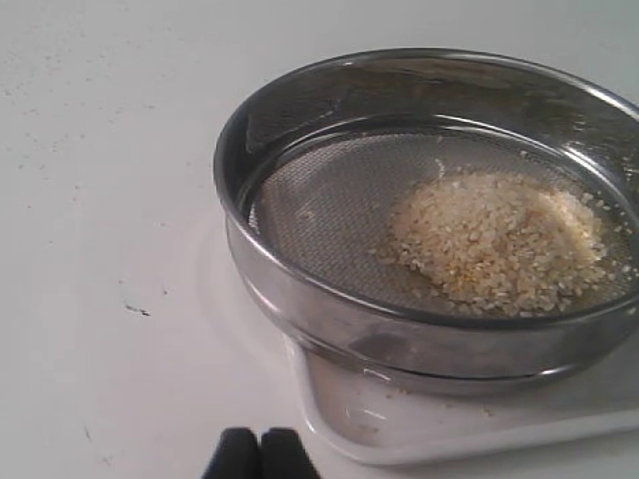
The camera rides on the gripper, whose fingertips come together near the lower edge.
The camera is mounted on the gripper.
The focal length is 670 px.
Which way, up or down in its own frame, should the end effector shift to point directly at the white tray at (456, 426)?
down
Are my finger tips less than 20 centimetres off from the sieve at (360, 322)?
yes
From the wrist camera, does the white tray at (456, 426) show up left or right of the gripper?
right
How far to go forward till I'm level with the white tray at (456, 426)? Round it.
13 centimetres
